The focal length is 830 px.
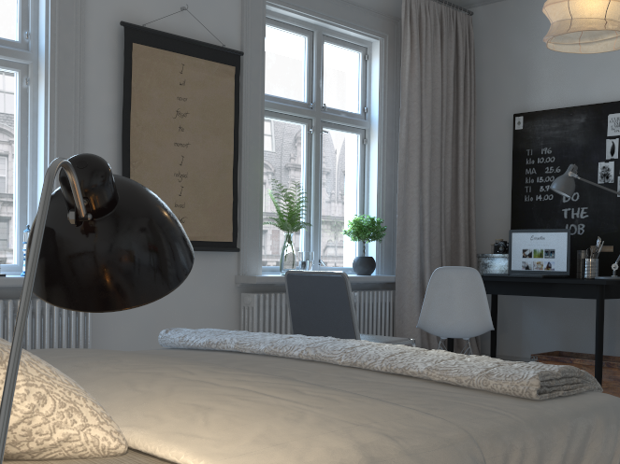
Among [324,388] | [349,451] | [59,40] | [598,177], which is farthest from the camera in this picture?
[598,177]

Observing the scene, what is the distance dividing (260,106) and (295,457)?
3788 mm

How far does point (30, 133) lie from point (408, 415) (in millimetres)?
2973

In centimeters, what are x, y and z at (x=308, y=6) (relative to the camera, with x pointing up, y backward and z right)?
(139, -518, -1)

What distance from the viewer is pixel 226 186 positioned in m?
4.68

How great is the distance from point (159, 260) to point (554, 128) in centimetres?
529

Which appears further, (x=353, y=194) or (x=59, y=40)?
(x=353, y=194)

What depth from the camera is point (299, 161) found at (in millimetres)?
5317

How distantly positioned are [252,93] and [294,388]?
3412 millimetres

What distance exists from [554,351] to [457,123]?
5.77 ft

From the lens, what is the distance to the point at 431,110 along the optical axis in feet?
18.5

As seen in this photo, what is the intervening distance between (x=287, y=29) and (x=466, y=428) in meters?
4.02

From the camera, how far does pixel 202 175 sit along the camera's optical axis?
4.56 m

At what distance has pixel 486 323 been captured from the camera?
4.76 meters

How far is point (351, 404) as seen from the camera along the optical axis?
1574 millimetres

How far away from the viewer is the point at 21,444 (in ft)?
4.07

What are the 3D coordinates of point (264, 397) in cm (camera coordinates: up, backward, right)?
(-31, -155, -9)

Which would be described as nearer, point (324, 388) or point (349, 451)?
point (349, 451)

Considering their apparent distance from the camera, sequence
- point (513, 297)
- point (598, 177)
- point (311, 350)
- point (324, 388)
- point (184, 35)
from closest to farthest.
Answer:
point (324, 388) < point (311, 350) < point (184, 35) < point (598, 177) < point (513, 297)

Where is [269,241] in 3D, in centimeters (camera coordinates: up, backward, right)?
(-6, -512, -25)

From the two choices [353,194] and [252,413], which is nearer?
[252,413]

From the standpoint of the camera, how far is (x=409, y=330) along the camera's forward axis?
218 inches

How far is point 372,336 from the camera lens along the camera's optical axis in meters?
4.24
